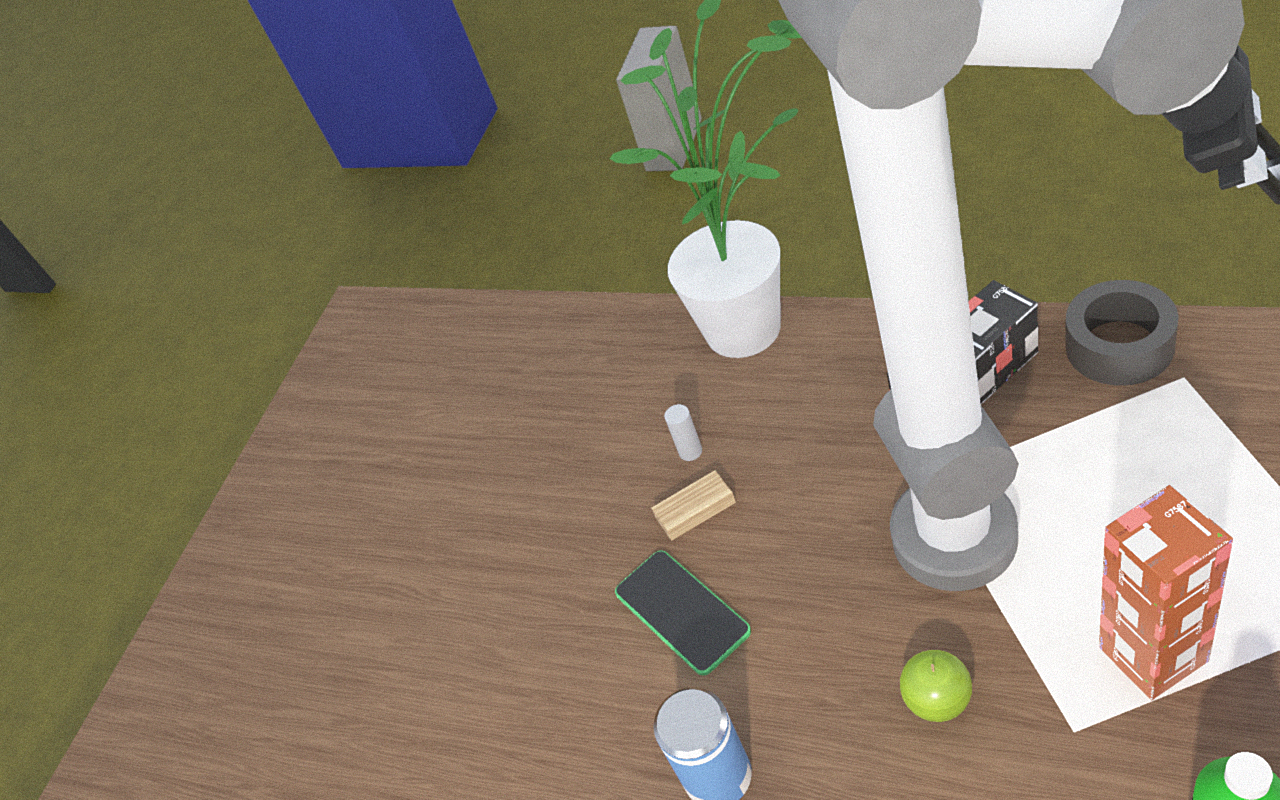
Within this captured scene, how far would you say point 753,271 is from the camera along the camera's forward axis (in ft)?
4.53

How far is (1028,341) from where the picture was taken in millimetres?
1324

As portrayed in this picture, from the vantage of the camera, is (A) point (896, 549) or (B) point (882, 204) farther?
(A) point (896, 549)

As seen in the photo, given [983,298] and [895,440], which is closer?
[895,440]

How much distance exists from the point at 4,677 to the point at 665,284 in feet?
5.09

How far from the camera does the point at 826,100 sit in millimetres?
2852

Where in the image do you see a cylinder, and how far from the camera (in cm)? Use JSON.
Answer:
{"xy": [683, 432], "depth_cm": 134.4}

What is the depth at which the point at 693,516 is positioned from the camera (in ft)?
4.29

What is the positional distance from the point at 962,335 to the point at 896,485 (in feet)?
1.18

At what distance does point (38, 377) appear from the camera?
2.96 meters

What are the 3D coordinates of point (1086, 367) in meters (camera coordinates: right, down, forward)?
(0.487, -0.035, 1.302)

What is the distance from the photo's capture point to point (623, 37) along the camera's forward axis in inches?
128.46

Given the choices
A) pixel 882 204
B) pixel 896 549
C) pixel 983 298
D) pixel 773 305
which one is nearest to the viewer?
pixel 882 204

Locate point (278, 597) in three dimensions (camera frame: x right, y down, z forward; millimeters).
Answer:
(-428, 234, 1412)

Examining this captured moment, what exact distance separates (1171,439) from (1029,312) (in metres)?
0.20

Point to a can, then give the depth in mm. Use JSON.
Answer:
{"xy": [702, 745], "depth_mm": 1022}

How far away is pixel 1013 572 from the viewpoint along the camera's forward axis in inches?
46.66

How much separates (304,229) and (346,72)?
1.374 ft

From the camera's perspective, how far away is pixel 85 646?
235.1cm
